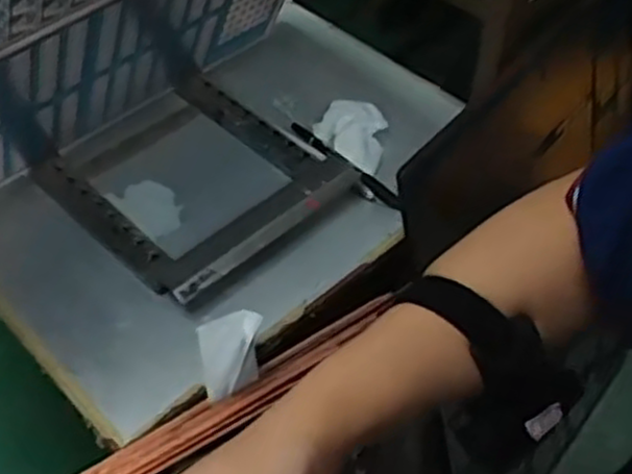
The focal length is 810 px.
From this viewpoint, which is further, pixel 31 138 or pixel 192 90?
pixel 192 90

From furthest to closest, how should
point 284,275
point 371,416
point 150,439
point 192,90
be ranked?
point 192,90 → point 284,275 → point 150,439 → point 371,416

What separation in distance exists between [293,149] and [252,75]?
0.440 ft

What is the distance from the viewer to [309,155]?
2.423ft

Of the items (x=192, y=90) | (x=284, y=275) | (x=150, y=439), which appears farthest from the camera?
(x=192, y=90)

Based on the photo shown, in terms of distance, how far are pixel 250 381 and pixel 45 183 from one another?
0.273 meters

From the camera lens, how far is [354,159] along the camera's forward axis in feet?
2.404

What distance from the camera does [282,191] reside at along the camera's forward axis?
716mm

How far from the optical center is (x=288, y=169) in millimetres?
732

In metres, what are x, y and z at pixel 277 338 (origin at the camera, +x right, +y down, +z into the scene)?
(-0.029, 0.078, 0.624)

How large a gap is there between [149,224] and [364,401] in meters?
0.379

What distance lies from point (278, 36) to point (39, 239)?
0.351m

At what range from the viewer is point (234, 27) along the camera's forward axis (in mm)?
755

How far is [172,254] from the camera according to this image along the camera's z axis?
2.229ft

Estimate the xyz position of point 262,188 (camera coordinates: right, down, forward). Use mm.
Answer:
(-48, -44, 725)

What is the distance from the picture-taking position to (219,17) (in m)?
0.712

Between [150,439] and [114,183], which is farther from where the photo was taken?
[114,183]

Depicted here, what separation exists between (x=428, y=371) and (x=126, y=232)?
1.131 ft

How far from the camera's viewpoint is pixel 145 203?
0.716 m

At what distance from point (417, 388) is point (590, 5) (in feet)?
1.926

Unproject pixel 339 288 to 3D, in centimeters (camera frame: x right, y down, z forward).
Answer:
(1.9, 4.1, 65.6)

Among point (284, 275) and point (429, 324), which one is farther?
point (284, 275)

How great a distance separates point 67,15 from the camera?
1.735 ft
